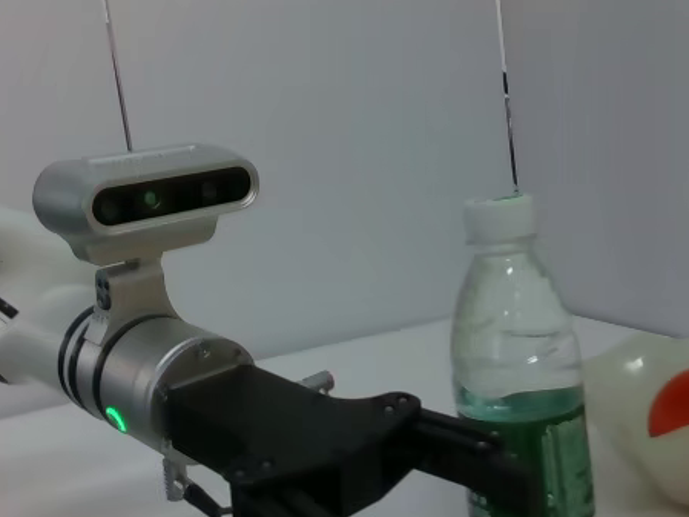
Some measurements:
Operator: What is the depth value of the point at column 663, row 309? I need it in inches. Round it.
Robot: It's about 33 inches away.
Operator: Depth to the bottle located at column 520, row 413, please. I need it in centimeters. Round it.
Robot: Somewhere near 40 centimeters.
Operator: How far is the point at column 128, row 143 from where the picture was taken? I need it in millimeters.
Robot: I'd say 875 millimeters.
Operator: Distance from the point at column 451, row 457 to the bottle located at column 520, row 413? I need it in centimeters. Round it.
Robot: About 5 centimeters, straight-line.
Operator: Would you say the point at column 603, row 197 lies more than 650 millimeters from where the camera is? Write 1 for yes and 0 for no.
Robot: 1
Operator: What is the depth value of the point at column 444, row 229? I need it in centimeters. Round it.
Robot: Its depth is about 100 centimeters.
